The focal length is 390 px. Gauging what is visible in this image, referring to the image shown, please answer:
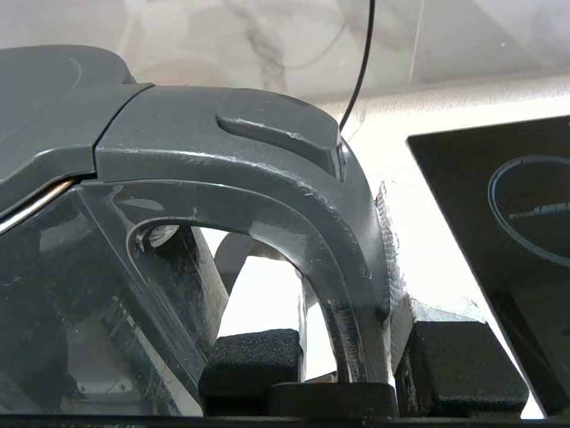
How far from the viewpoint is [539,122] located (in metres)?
0.584

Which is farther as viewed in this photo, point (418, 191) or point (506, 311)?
point (418, 191)

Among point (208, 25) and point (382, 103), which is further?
point (382, 103)

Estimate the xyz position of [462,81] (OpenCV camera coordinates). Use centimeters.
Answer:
(28.2, -21.2, 60.6)

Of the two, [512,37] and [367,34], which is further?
[512,37]

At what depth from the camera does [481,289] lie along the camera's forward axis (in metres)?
0.410

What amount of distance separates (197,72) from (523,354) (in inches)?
20.68

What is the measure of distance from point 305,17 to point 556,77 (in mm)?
429

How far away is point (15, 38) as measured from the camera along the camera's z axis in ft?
1.491

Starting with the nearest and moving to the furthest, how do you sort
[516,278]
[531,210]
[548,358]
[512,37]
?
[548,358]
[516,278]
[531,210]
[512,37]

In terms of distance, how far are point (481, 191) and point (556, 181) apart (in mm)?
106

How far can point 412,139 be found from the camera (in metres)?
0.584

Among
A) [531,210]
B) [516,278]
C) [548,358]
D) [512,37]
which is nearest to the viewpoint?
[548,358]

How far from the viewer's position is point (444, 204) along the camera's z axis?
0.495 m

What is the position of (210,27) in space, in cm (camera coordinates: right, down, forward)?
(-9.7, -24.1, 50.8)

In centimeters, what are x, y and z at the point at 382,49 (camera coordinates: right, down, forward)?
(14.0, -23.8, 55.5)

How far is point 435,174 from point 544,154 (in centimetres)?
16.8

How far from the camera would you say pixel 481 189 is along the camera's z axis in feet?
1.653

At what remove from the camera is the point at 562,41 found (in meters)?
0.571

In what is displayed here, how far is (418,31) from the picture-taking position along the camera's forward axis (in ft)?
1.773

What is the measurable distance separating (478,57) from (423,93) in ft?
0.308

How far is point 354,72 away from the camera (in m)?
0.578

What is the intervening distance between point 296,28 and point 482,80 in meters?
0.315
